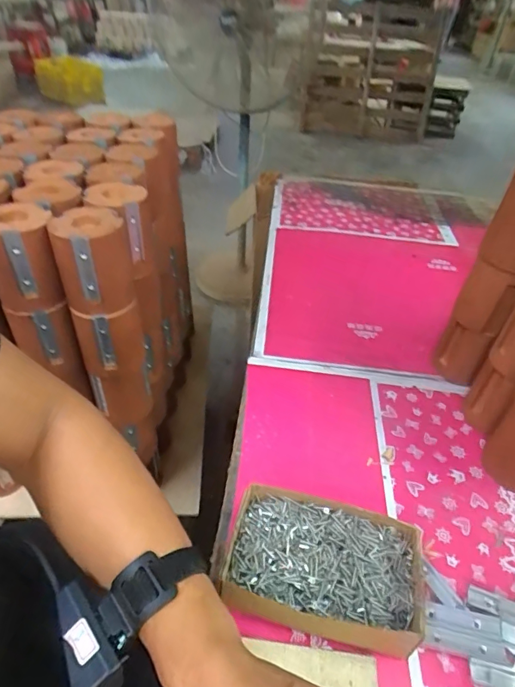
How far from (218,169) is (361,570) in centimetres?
257.8

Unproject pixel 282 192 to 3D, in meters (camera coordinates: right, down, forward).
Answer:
(0.062, -0.375, 1.087)

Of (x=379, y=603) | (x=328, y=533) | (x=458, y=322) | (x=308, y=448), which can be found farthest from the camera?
(x=458, y=322)

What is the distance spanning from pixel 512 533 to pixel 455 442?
12.0 centimetres

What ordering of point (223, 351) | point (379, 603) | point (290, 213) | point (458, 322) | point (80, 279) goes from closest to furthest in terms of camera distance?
point (379, 603) < point (80, 279) < point (458, 322) < point (290, 213) < point (223, 351)

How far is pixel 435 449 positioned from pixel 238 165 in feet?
4.391

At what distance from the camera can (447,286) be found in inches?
34.04

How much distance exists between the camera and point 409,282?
92.4cm

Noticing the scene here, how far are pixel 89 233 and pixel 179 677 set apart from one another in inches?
15.66

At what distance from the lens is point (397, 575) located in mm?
401

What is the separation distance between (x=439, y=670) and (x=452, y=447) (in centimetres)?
25.4

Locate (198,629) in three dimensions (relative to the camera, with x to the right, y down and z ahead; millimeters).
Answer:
(-38, 186, 283)

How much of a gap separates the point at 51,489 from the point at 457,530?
0.412m

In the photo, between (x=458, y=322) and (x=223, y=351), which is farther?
(x=223, y=351)

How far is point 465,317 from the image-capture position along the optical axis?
0.590m

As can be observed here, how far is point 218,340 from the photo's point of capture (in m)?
1.637

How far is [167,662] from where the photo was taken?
27.5 centimetres

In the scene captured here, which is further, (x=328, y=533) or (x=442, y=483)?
(x=442, y=483)

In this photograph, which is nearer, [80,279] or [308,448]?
[80,279]

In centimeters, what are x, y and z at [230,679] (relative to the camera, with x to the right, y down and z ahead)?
(-1.7, 20.3, 26.4)

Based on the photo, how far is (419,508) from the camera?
1.607 feet

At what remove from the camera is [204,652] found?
27.5cm

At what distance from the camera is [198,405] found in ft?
2.976
